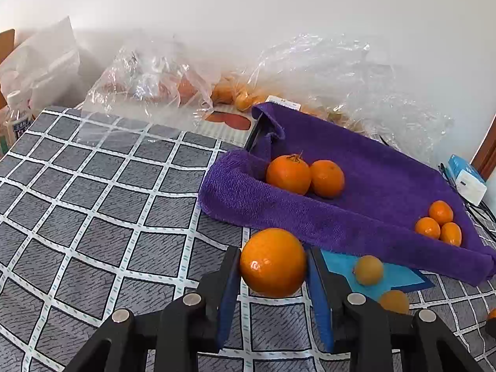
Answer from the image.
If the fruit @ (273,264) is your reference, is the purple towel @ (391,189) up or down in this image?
up
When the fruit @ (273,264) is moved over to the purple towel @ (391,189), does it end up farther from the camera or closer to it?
farther
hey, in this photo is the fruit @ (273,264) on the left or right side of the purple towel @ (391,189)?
left
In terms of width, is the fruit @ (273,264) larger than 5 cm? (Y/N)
N
